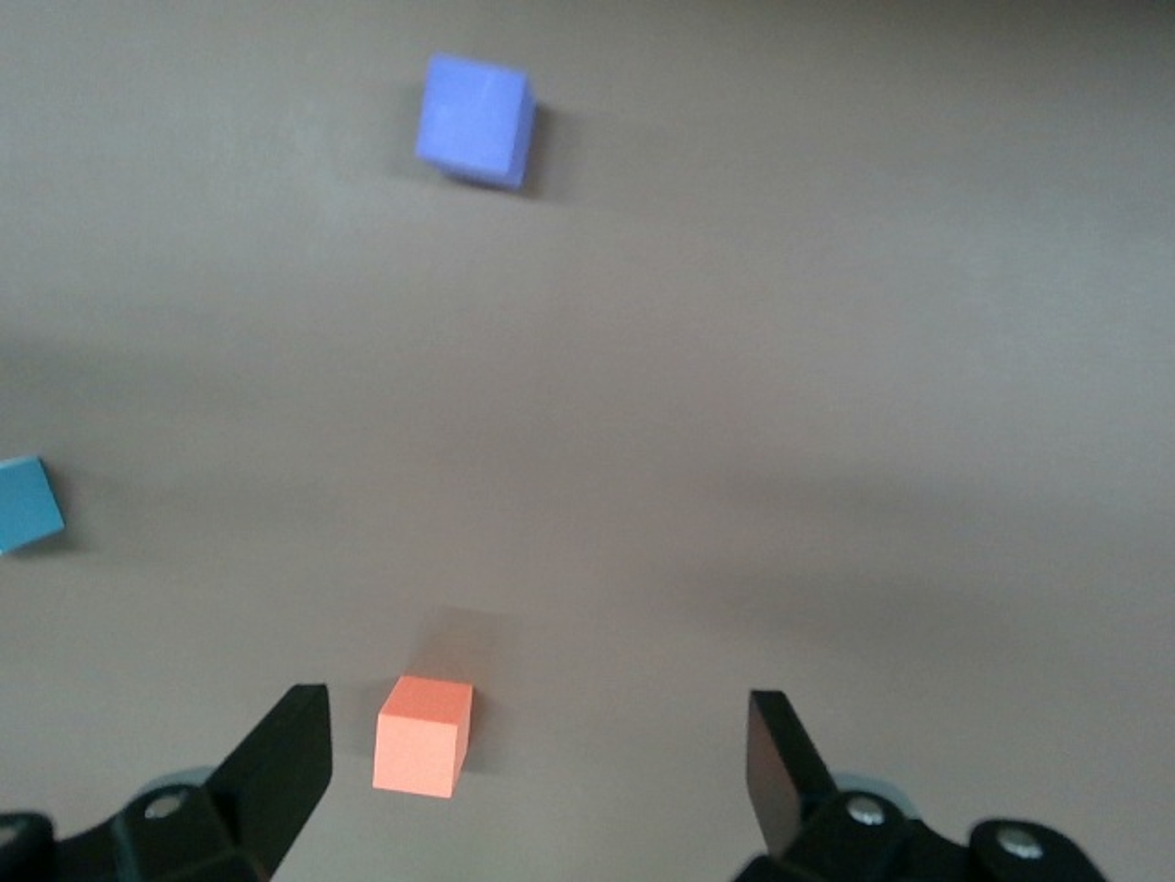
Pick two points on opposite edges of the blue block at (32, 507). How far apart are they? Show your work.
True size ≈ 6.4 cm
Endpoints: (32, 458), (32, 541)
Size in the image = 541 - 458 = 83 px
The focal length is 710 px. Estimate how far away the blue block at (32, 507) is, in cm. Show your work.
Distance from the camera = focal length · true size / size in the image = 710 · 6.4 / 83 = 54.7 cm
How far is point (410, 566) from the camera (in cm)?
56.3
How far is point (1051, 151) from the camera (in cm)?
48.9
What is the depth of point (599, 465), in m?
0.543
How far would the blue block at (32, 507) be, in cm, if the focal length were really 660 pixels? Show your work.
Distance from the camera = focal length · true size / size in the image = 660 · 6.4 / 83 = 50.9 cm
